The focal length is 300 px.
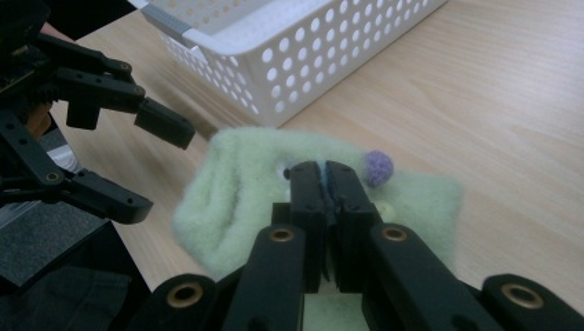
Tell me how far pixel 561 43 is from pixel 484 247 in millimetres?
213

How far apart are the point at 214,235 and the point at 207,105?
0.209m

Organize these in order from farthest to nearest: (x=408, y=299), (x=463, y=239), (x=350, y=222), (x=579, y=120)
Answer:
(x=579, y=120), (x=463, y=239), (x=350, y=222), (x=408, y=299)

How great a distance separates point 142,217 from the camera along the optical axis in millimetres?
171

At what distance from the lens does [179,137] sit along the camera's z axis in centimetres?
21.9

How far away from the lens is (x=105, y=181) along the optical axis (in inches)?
6.40

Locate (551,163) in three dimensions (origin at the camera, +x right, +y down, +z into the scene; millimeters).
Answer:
(169, -1, 193)

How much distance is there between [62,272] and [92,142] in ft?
0.460

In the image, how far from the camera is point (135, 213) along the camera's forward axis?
16.4 centimetres

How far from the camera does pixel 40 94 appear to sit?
0.576 feet

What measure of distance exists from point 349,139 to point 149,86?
0.774ft

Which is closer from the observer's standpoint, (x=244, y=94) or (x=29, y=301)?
(x=244, y=94)

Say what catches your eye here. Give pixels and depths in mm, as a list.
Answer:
- pale green fleece sock (240, 186): 123 mm

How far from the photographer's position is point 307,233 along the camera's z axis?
0.250 ft

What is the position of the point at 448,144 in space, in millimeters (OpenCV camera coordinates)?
(114, -15, 217)

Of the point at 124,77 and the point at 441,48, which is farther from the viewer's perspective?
the point at 441,48

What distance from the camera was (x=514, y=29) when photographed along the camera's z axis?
278mm

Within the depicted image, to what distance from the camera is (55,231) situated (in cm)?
106.6
